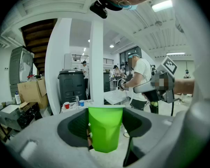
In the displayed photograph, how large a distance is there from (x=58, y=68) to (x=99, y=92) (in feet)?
4.249

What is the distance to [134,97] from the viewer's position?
0.699m

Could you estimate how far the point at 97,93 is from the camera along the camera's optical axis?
928 millimetres

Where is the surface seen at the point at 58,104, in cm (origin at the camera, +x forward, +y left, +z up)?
(96.0, 107.5, -48.1)

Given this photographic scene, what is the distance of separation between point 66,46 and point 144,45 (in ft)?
11.875

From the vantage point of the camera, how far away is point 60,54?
113.4 centimetres

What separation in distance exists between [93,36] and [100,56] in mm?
403

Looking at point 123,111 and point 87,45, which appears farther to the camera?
point 87,45

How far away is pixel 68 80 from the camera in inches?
36.56

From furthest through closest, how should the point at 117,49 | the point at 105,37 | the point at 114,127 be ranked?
the point at 117,49 → the point at 105,37 → the point at 114,127

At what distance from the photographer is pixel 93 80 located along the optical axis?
2.843 feet

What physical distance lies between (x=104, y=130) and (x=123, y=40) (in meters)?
6.154

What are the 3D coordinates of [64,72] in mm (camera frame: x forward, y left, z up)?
(861, 759, 212)

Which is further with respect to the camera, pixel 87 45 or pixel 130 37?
pixel 87 45

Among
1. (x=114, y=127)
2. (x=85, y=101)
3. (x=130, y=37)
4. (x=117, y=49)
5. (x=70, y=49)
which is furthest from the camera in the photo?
(x=117, y=49)

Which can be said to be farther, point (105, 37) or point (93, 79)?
point (105, 37)

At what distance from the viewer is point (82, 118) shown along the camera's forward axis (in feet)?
0.198

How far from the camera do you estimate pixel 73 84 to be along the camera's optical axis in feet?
3.262

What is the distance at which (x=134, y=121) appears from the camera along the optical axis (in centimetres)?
5.2

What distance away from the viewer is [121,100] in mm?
867

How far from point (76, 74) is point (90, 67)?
0.346 meters

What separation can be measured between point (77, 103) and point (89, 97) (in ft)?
3.194

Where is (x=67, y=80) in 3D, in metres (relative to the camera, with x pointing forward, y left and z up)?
(0.919, 0.745, 0.061)
